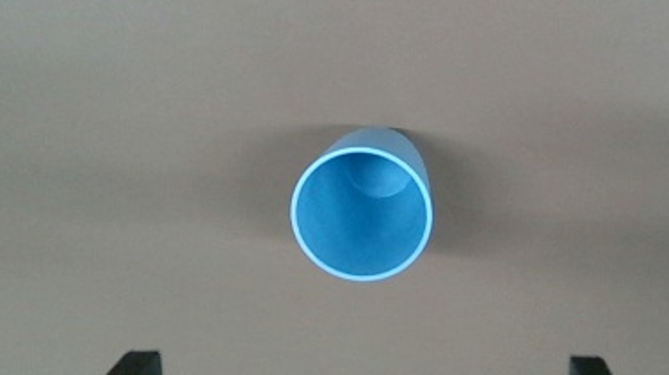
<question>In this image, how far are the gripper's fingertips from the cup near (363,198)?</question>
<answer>approx. 12.6 inches</answer>
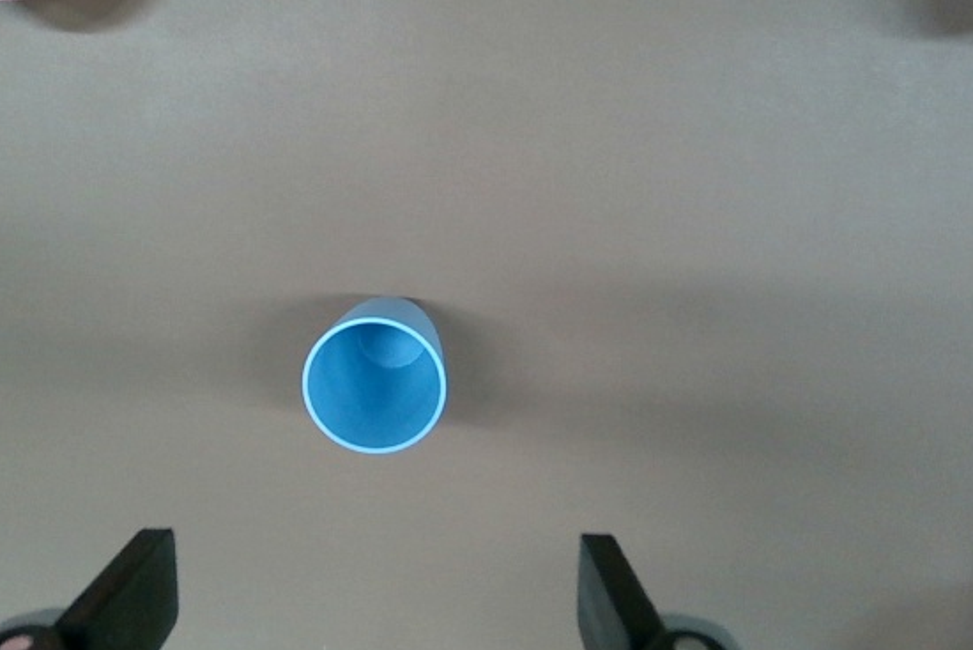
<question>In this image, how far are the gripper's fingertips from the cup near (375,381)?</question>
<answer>approx. 11.7 inches</answer>
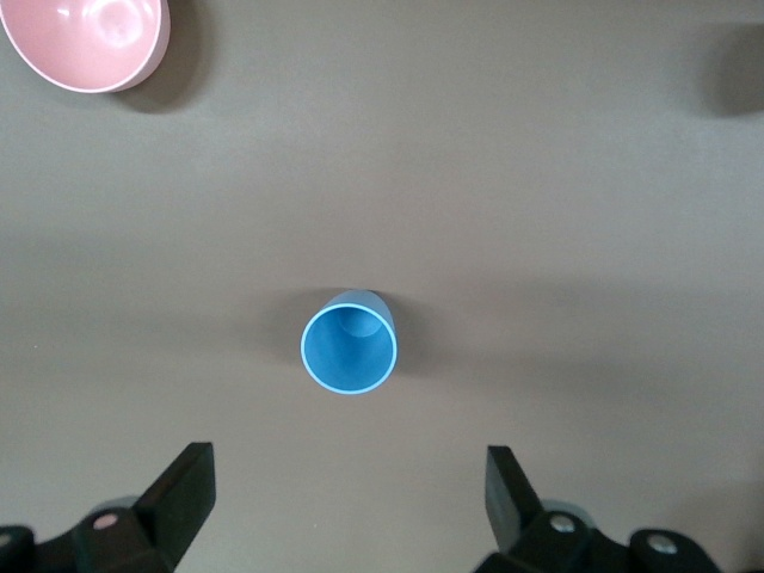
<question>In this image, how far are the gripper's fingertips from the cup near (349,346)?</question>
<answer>approx. 11.8 inches</answer>
